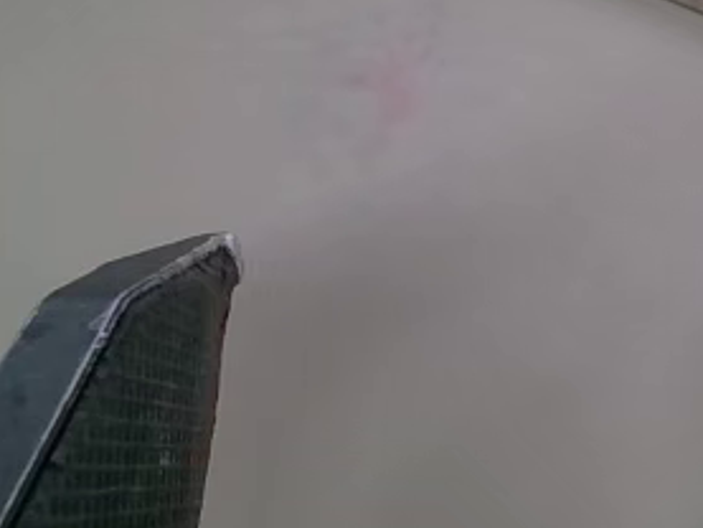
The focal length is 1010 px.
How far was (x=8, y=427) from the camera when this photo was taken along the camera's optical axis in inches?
2.65

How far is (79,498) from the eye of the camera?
0.225 feet

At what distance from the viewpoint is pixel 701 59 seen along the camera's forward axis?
19.2cm

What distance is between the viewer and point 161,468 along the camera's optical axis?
3.21 inches

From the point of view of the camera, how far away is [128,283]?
3.25 inches

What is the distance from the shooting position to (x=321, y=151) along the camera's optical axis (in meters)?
0.176

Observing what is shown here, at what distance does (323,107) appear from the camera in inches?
7.19

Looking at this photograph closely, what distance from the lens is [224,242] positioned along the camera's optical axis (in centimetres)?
10.3

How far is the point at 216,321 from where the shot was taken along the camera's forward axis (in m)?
0.099

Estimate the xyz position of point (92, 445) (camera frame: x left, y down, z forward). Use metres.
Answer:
(0.017, 0.012, 0.070)

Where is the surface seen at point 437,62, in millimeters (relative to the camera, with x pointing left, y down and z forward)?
(-17, -39, 191)

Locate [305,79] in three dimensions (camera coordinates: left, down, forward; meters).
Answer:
(0.008, -0.034, 0.187)
